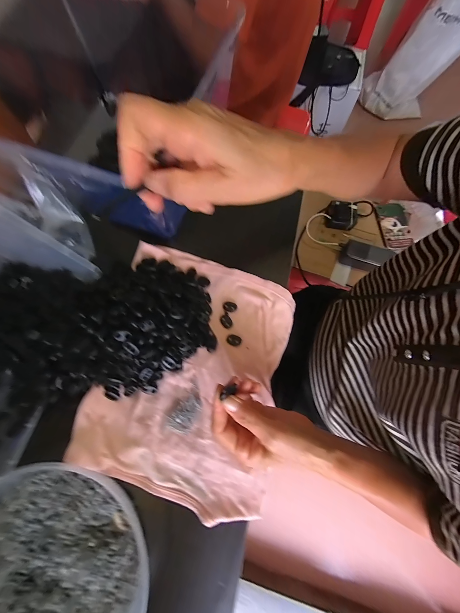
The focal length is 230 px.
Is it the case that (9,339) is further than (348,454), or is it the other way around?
(9,339)

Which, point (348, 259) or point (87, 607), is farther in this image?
point (348, 259)

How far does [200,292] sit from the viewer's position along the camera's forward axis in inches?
13.32

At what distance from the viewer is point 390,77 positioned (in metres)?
1.20

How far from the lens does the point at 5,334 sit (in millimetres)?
309

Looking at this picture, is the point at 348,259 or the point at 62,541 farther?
the point at 348,259

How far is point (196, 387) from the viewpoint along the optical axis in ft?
1.02

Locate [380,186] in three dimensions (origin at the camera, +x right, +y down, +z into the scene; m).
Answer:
(0.193, -0.155, 0.291)

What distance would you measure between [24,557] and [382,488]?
1.400ft

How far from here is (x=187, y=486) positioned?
0.937 ft

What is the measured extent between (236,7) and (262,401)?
720 mm

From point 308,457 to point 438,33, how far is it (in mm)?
1799

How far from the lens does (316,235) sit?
2.218 feet

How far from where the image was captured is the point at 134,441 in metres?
0.29

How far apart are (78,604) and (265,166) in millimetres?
474

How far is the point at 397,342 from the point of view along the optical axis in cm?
26.5

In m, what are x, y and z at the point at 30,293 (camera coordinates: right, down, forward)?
(-0.298, -0.019, 0.337)

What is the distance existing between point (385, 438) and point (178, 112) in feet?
1.43

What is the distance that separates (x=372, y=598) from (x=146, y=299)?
142.2 cm

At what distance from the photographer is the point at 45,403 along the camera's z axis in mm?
303

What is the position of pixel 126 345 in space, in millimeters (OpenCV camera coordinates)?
(-129, 48, 283)
